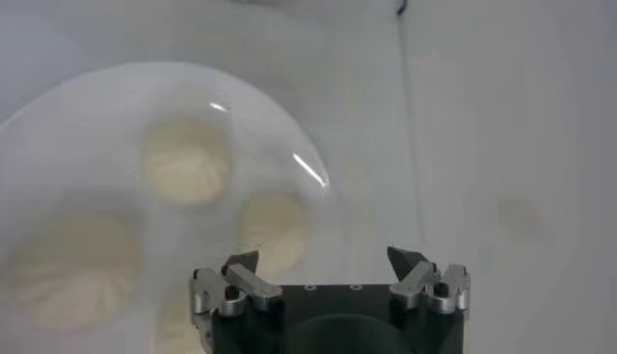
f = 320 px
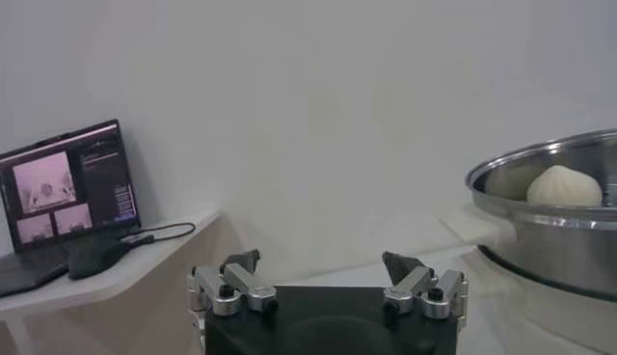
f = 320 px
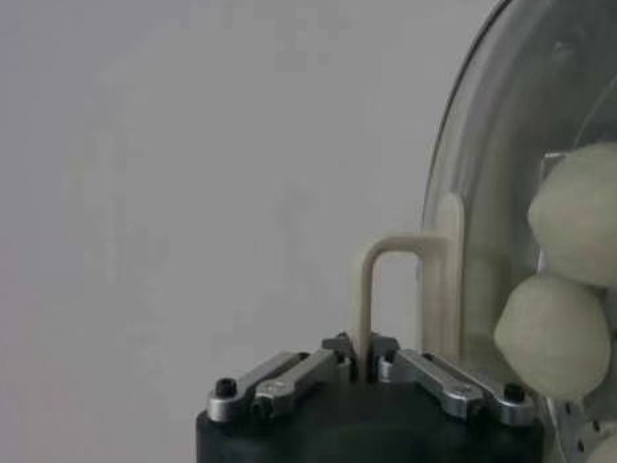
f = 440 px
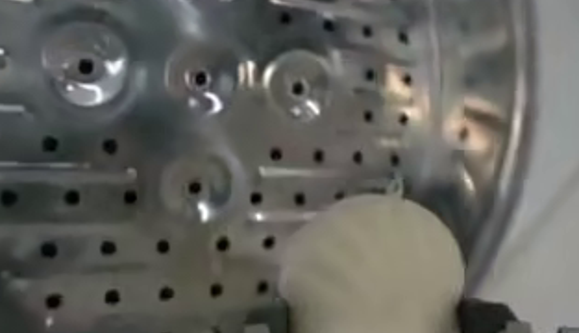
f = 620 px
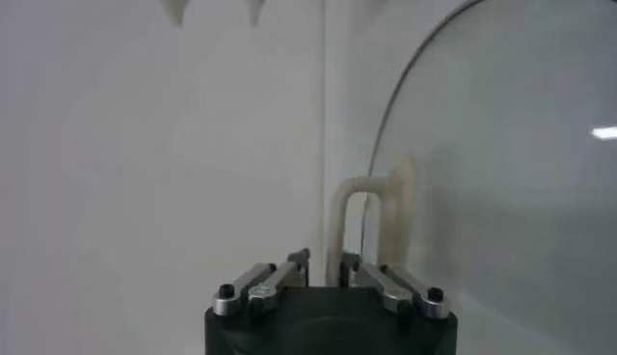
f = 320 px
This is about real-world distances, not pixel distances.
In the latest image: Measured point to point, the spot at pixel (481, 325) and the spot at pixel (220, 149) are 447 mm apart.
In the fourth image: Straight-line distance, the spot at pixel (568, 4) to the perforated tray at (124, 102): 463 mm.
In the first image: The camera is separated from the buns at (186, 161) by 299 mm.
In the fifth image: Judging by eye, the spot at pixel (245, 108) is 540 mm from the camera.
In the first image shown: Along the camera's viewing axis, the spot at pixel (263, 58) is 363 mm out.
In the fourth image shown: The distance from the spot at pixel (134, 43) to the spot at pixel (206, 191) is 78 mm.
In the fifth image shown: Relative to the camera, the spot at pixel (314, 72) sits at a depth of 546 mm.
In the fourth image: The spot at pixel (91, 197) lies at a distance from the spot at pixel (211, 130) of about 64 mm.
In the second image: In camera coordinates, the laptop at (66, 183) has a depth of 711 mm.
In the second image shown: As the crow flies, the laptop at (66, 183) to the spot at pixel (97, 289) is 447 mm.
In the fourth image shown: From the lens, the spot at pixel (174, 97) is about 304 mm away.
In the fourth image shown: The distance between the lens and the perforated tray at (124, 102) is 293 mm.
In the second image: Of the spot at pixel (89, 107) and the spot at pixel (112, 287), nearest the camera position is the spot at pixel (112, 287).
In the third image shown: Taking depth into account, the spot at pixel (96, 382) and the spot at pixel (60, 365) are 45 mm apart.
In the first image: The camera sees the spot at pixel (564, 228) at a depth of 343 mm.
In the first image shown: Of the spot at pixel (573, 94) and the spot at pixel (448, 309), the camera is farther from the spot at pixel (573, 94).
